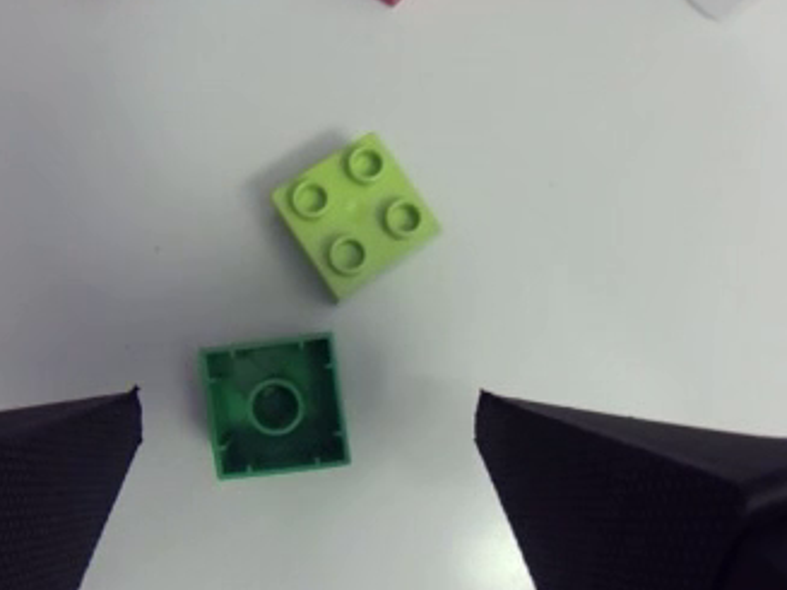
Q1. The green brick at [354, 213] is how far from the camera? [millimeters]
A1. 133mm

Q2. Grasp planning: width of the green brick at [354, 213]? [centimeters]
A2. 3.1cm

